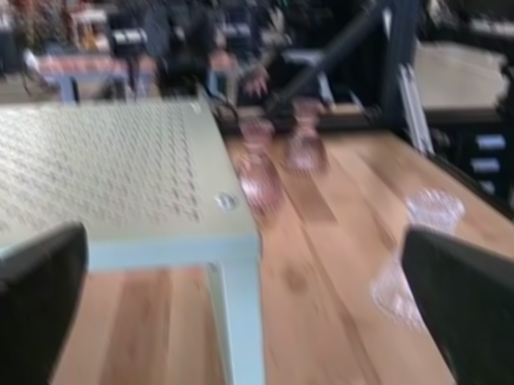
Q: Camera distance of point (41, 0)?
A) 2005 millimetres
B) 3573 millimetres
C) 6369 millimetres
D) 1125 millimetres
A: B
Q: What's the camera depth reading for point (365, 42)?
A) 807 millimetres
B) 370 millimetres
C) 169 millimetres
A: A
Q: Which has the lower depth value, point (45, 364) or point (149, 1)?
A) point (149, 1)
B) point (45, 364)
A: B
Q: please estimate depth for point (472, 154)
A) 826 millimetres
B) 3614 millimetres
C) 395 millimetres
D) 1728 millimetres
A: A
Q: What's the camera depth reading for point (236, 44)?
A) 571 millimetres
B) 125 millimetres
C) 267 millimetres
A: A
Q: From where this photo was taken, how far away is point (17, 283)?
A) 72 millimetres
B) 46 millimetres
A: A
